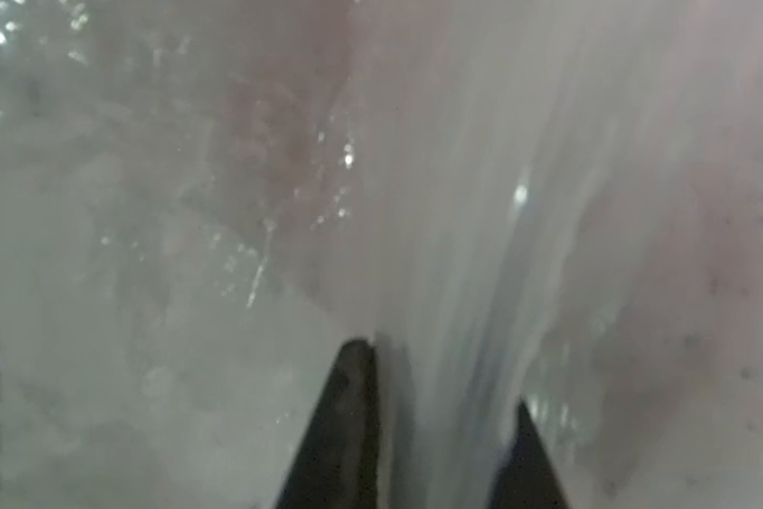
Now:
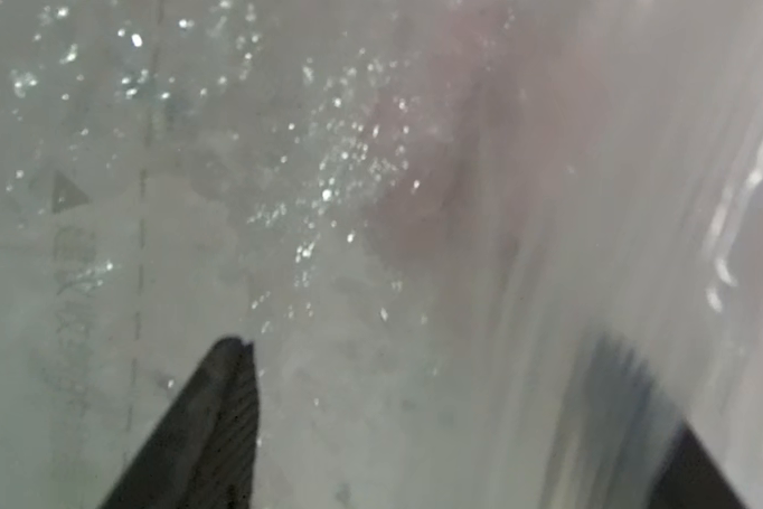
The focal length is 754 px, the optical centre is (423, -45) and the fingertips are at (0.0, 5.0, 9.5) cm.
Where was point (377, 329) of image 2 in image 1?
[251, 330]
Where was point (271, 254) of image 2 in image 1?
[126, 252]
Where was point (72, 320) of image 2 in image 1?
out of view
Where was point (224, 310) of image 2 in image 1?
[86, 315]
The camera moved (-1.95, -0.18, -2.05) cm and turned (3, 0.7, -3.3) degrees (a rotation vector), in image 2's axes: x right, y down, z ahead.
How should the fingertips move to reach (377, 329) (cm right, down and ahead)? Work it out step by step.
In image 1: (251, 330)
Lens distortion: small
Without the rotation = (251, 330) rotated by (-3, -0.7, 3.3) degrees = (213, 371)
Parallax in x = 213 - 377 = -164 px
Pixels from centre = 213 - 423 = -210 px
Depth = (focal length × move right - pixels from centre × move ahead) / parallax = (754 × (-1.95) - (-210) × (-2.05)) / (-164) = (-1470.3 - 430.5) / (-164) = -1900.8 / (-164) = 11.6 cm
Right of the camera ≈ -0.7 cm
Down from the camera ≈ 5.4 cm
Offset = (right, down, depth) - fingertips = (-0.7, 5.4, 11.6) - (0.0, 5.0, 9.5) = (-0.7, 0.4, 2.1) cm
Is that point where the fingertips would close? no
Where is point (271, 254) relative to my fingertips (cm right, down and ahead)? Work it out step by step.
In image 1: (126, 252)
Lens distortion: small
Without the rotation = (126, 252) rotated by (-3, -0.7, 3.3) degrees = (90, 282)
Parallax in x = 90 - 271 = -181 px
Pixels from centre = 90 - 423 = -333 px
Depth = (focal length × move right - pixels from centre × move ahead) / parallax = (754 × (-1.95) - (-333) × (-2.05)) / (-181) = (-1470.3 - 682.65) / (-181) = -2152.95 / (-181) = 11.9 cm
Right of the camera ≈ -2.4 cm
Down from the camera ≈ 4.4 cm
Offset = (right, down, depth) - fingertips = (-2.4, 4.4, 11.9) - (0.0, 5.0, 9.5) = (-2.4, -0.6, 2.4) cm
Is that point where the fingertips would close? no
